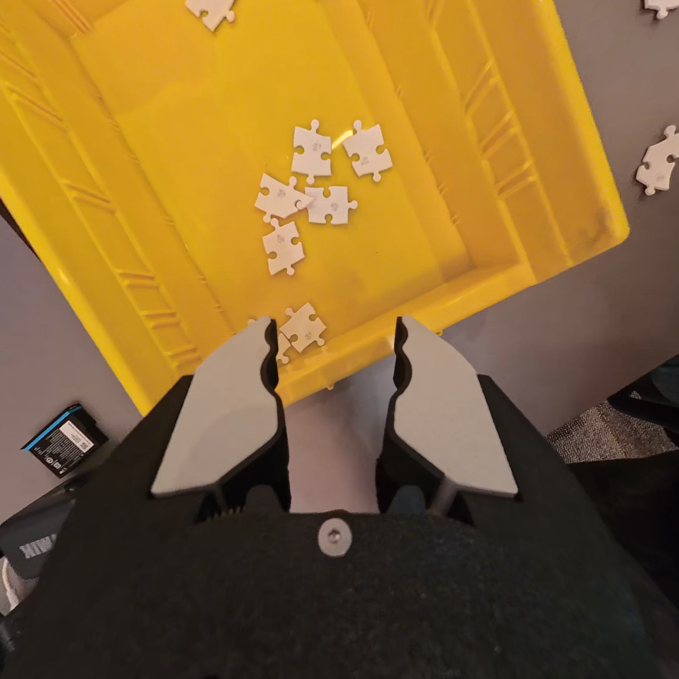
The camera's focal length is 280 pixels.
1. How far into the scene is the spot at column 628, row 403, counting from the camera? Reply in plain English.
Somewhere near 491 millimetres.
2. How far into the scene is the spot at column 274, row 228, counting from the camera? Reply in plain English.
Somewhere near 208 millimetres.
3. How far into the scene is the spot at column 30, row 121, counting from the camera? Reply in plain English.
Somewhere near 133 millimetres.
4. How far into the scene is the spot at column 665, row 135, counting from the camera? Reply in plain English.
Somewhere near 199 millimetres.
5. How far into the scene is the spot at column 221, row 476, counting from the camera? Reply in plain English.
Somewhere near 62 millimetres.
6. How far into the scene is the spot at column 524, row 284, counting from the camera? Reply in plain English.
Somewhere near 166 millimetres.
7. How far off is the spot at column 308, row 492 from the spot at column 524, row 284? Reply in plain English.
Close to 222 millimetres.
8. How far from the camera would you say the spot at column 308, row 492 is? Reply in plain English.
About 240 millimetres from the camera.
